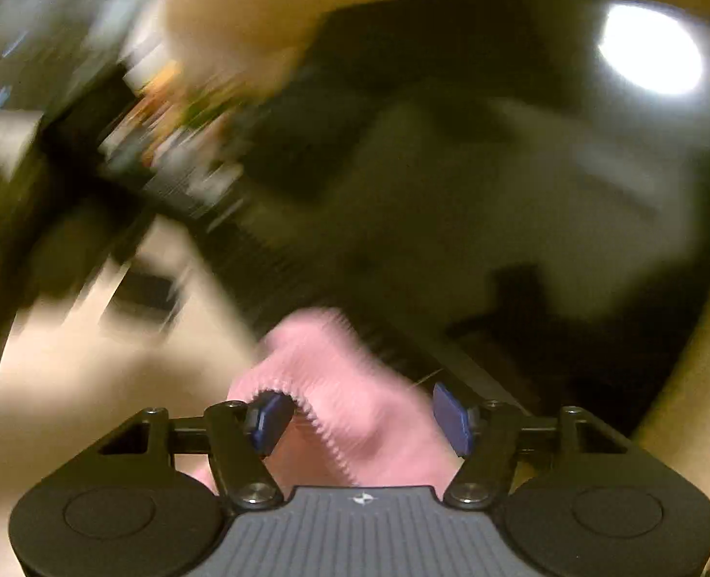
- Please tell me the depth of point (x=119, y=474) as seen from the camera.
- 5.1 centimeters
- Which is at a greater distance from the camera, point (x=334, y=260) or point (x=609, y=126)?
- point (x=334, y=260)
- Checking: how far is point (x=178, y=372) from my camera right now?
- 27.4 centimeters
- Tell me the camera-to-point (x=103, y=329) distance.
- 27.2 centimeters
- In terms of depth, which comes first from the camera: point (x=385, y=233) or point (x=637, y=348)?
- point (x=637, y=348)
